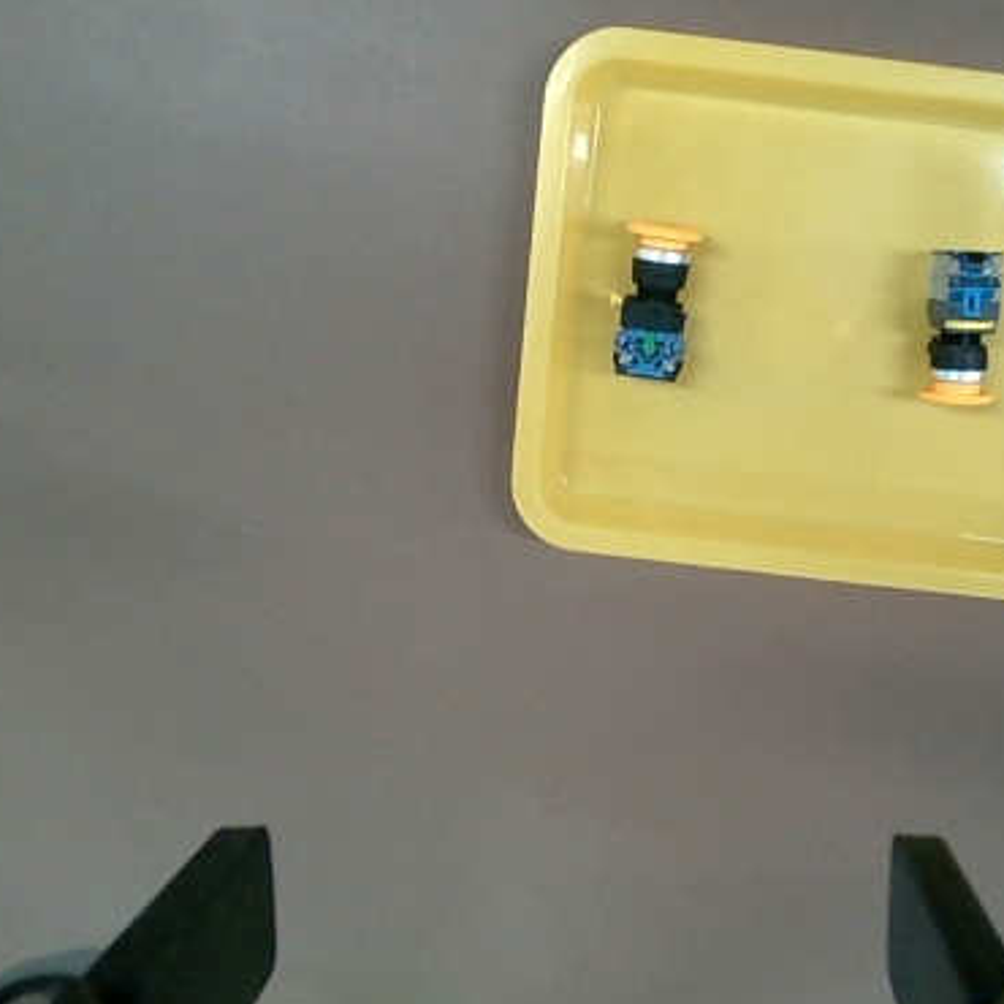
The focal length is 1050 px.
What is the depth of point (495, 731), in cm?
61.3
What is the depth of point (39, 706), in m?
0.614
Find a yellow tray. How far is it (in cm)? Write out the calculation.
Location: (796, 457)
Edge pixels: (827, 576), (887, 62)
Size in pixels = sqrt((887 - 827)^2 + (576 - 62)^2) = 517 px
Real size ≈ 26.4 cm
Distance from the camera = focal length * real size / size in pixels = 1050 * 26.4 / 517 = 53.6 cm
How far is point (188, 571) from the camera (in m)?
0.595
